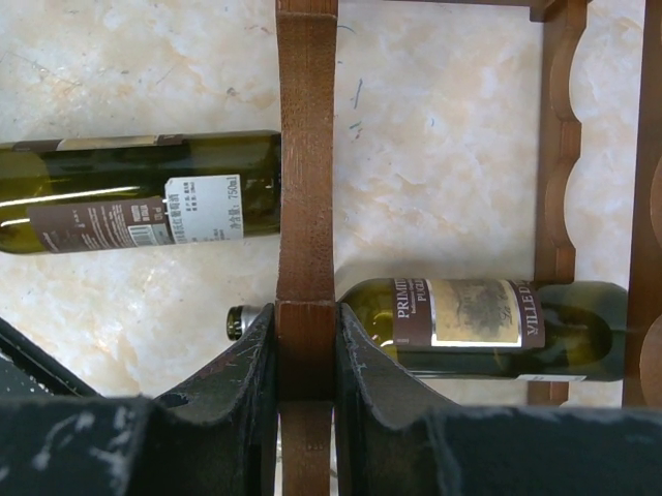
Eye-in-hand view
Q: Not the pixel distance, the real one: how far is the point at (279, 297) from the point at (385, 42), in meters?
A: Just about 0.315 m.
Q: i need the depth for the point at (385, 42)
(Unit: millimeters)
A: That's 368 mm.
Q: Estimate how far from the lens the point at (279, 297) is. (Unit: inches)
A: About 4.6 in.
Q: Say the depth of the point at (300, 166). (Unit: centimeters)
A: About 12.9 cm from the camera.
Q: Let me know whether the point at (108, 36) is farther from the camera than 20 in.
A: no
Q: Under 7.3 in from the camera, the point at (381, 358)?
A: yes
